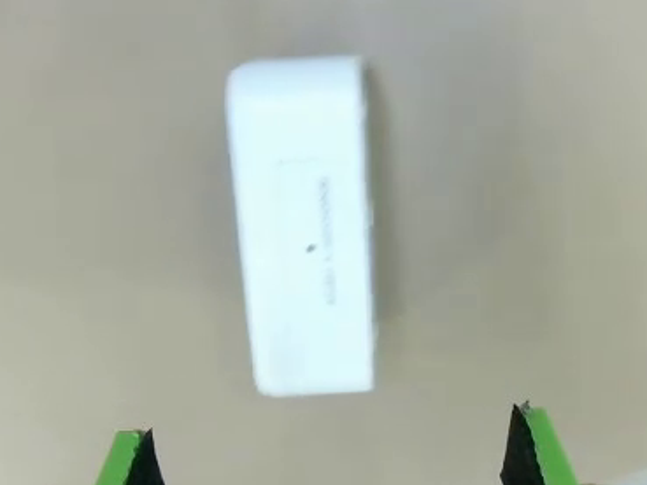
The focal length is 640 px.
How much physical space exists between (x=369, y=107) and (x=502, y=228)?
8.6 centimetres

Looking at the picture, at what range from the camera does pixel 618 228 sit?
0.951 feet

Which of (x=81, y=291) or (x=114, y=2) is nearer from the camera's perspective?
(x=114, y=2)

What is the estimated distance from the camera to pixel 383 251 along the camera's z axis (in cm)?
30.8

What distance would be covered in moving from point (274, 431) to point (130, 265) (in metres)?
0.123

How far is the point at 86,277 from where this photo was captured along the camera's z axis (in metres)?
0.333

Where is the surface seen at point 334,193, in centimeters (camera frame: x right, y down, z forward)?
(0.4, -1.8, 22.9)

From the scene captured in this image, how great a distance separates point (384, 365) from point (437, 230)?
0.253 feet

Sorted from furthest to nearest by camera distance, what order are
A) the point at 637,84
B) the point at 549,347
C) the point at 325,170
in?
1. the point at 549,347
2. the point at 637,84
3. the point at 325,170

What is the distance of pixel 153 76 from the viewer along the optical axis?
0.297 meters

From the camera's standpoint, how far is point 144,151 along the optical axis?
30.8 centimetres

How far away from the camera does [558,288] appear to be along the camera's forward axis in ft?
0.993

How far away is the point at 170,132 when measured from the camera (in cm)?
30.4

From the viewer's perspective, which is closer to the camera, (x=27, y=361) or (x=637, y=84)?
(x=637, y=84)

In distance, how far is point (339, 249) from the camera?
235 mm

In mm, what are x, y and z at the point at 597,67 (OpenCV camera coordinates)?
(127, -81, 269)

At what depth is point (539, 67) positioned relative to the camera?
27.3 centimetres

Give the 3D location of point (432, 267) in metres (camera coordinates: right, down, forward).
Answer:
(0.053, 0.012, 0.308)

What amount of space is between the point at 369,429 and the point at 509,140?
17.0 cm

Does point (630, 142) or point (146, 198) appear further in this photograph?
point (146, 198)

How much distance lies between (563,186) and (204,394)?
8.68 inches

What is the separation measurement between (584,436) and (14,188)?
0.347m

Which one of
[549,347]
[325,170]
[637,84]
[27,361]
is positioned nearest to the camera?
[325,170]
